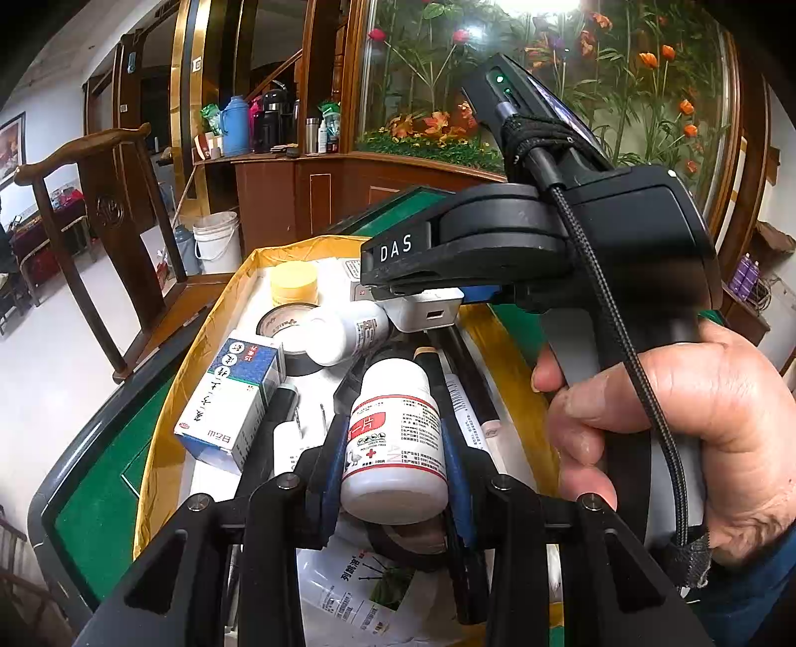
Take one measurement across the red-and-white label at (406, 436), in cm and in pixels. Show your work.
Actual size ~ 3.0 cm
Endpoints: (348, 436), (441, 436)
Apparent size = 441 - 348 = 93 px
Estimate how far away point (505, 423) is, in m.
0.170
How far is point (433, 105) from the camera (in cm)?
101.0
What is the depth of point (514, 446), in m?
0.157
